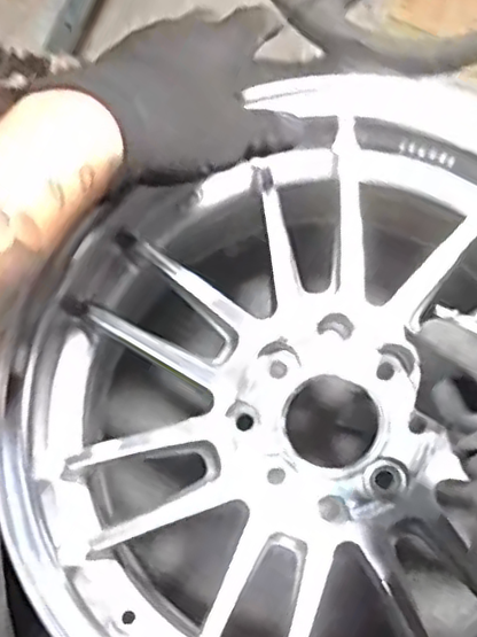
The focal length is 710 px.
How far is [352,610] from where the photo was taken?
0.538 m

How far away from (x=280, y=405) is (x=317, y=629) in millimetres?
217

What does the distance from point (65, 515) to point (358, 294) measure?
0.757 feet

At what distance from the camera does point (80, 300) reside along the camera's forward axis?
1.532ft

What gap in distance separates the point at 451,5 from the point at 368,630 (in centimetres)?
77.3

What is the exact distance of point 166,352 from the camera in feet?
1.460

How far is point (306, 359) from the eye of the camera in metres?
0.459

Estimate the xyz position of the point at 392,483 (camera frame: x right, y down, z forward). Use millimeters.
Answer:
(100, 109, 451)

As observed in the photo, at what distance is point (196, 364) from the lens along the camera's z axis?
445mm

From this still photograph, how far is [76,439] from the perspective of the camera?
1.527ft

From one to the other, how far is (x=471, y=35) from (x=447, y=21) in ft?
0.112

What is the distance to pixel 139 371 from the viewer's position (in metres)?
0.615

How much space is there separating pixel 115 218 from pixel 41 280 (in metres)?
0.062

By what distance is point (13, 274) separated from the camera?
0.296m

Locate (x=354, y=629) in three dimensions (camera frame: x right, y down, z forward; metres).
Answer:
(0.091, 0.246, 0.533)

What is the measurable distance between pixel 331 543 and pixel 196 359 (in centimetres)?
13.9

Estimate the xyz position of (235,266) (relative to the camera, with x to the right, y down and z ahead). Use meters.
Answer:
(-0.003, -0.042, 0.638)

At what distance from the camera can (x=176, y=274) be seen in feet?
1.485
